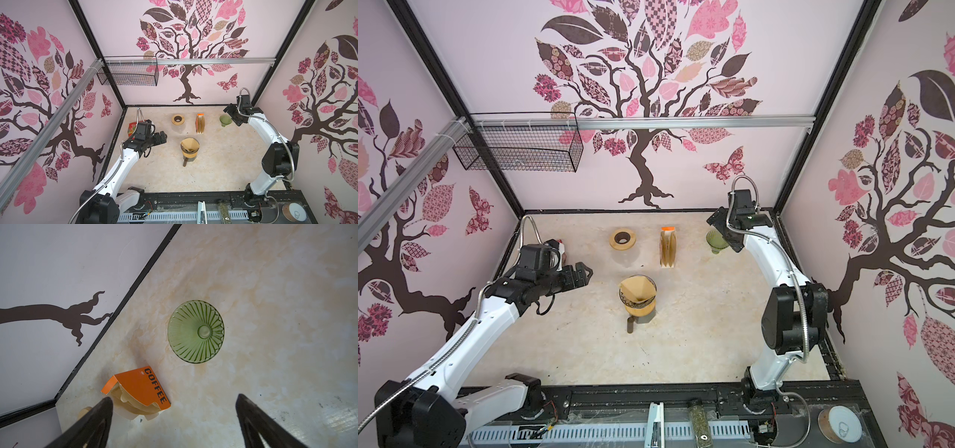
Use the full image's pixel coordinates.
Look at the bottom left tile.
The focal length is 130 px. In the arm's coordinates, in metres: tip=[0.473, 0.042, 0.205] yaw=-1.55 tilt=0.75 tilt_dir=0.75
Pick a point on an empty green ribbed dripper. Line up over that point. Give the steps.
Empty green ribbed dripper: at (195, 331)
Going straight down, the gripper lands at: (221, 362)
Error right in the picture ≈ -0.037 m
Error up in the picture ≈ 0.059 m
Picture right, in the arm's axes = (cos(yaw), sin(yaw)) = (cos(-1.55), sin(-1.55)) = (0.021, -1.000)
Picture up, in the arm's axes = (-sin(yaw), cos(yaw)) = (1.000, 0.021)
Move = error right × picture right + error up × picture up = -0.037 × (0.021, -1.000) + 0.059 × (1.000, 0.021) = (0.058, 0.038) m
Target = tip + move = (0.473, 0.042) + (0.058, 0.038) = (0.531, 0.080) m
Length of the move = √(0.058² + 0.038²) = 0.069 m
Lined up before the move (within 0.02 m)? 0.069 ≥ 0.02, so no
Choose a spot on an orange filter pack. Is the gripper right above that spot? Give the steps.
Orange filter pack: at (141, 389)
Going straight down, the gripper lands at: (221, 362)
Error right in the picture ≈ -0.152 m
Error up in the picture ≈ -0.055 m
Picture right, in the arm's axes = (cos(yaw), sin(yaw)) = (cos(-1.55), sin(-1.55)) = (0.021, -1.000)
Picture up, in the arm's axes = (-sin(yaw), cos(yaw)) = (1.000, 0.021)
Move = error right × picture right + error up × picture up = -0.152 × (0.021, -1.000) + (-0.055) × (1.000, 0.021) = (-0.058, 0.151) m
Target = tip + move = (0.473, 0.042) + (-0.058, 0.151) = (0.415, 0.193) m
Length of the move = √((-0.058)² + 0.151²) = 0.162 m
Lined up (within 0.02 m)? 0.162 ≥ 0.02, so no
